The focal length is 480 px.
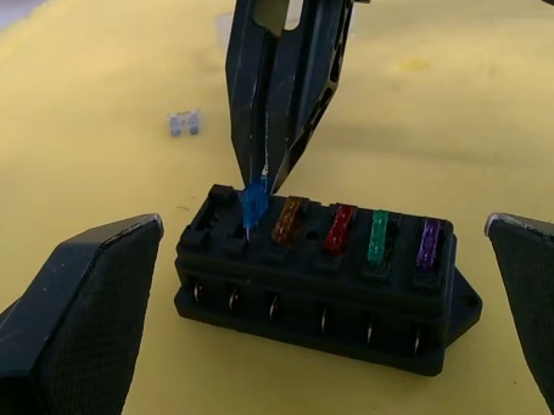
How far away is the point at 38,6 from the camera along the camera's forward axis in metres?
0.461

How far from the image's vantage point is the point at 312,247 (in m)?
0.156

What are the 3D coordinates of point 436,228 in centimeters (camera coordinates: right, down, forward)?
(5.1, 0.7, 15.3)

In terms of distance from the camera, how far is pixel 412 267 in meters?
0.145

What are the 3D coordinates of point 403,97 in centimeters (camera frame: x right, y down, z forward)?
(7.1, -6.1, 26.8)

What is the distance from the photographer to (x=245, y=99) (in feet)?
0.530

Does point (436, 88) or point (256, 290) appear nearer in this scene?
point (256, 290)

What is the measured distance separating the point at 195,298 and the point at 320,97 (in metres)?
0.080

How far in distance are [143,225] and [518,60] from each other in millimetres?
275

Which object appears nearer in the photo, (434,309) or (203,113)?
(434,309)

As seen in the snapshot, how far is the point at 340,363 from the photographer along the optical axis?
15.6cm

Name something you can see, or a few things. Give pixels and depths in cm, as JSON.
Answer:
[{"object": "loose pale fuse", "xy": [183, 123], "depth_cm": 26.3}]

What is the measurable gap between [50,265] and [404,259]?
10.5cm

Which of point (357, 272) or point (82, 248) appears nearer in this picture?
point (82, 248)

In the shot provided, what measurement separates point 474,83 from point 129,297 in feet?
0.821

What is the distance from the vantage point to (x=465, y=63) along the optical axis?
0.292 m

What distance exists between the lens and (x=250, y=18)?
0.499ft

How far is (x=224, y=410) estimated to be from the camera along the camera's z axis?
149mm
